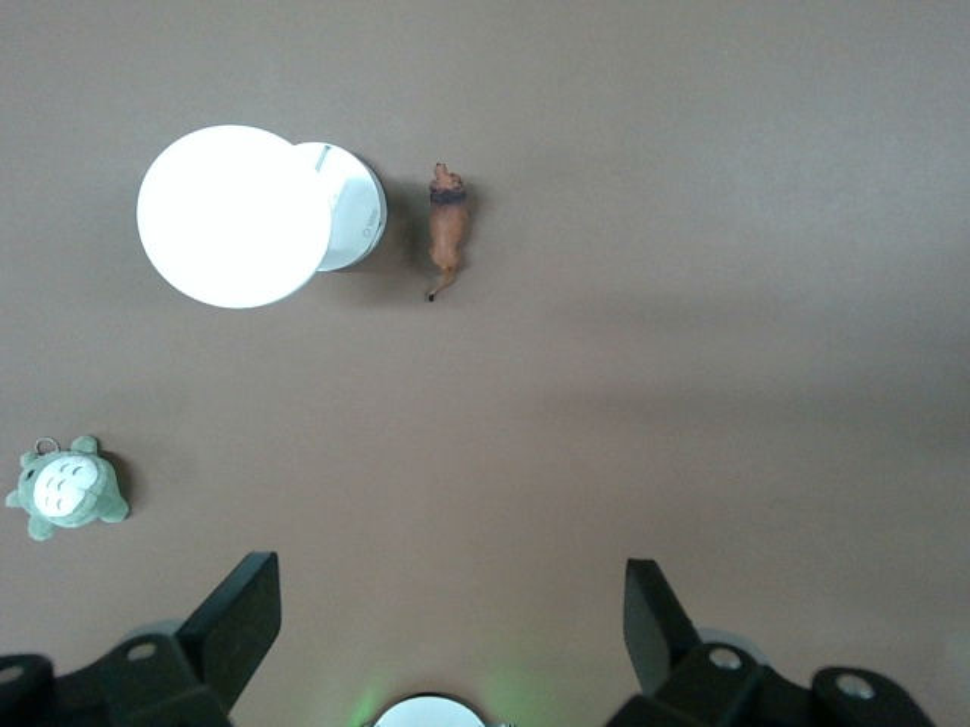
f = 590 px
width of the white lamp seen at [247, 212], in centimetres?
Best guess: 11.2 centimetres.
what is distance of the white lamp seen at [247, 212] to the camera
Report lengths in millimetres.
Maybe 367 millimetres.
